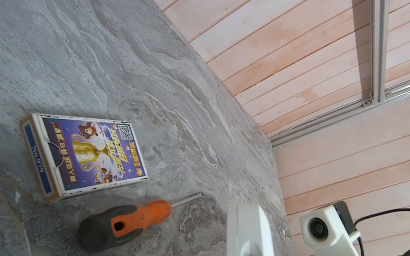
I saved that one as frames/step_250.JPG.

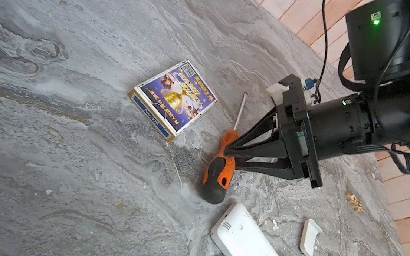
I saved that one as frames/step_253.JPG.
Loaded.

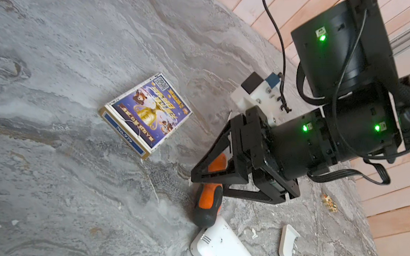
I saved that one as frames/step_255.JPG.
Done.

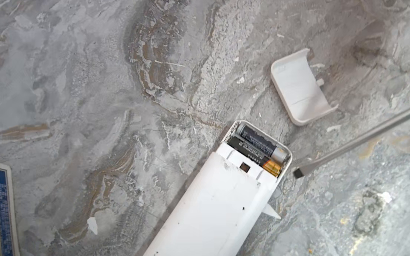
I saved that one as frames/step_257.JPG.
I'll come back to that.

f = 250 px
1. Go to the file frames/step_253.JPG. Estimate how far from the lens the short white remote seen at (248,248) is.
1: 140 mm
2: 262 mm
2
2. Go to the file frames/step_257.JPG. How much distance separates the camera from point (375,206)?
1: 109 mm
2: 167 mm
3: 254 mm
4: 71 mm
2
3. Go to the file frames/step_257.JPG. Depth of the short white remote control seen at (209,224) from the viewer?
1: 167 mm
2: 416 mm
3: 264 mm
1
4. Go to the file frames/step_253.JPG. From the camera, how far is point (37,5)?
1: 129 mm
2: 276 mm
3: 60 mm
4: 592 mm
2
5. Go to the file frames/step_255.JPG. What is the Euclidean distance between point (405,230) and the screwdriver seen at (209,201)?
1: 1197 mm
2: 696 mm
2
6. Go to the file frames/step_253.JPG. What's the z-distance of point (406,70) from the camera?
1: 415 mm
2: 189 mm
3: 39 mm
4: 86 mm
2
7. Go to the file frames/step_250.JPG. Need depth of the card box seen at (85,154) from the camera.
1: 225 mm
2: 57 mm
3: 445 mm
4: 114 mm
1
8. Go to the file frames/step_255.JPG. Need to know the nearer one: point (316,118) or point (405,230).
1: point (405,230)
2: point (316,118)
2
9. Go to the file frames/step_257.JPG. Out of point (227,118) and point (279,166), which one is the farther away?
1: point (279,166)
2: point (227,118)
2
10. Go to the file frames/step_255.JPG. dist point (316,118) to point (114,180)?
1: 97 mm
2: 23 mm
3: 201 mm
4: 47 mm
3
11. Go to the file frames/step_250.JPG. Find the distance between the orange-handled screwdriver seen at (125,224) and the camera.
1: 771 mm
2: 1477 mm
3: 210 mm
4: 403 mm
3
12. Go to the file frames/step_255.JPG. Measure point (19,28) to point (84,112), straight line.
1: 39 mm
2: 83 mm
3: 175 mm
2
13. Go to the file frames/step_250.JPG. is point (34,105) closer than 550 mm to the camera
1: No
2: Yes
2
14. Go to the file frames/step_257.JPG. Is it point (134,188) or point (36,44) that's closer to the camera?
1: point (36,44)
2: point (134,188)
2
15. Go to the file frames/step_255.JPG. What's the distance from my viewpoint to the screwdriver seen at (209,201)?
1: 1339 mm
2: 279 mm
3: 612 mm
2
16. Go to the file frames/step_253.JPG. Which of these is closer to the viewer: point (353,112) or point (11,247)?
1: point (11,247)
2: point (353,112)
1
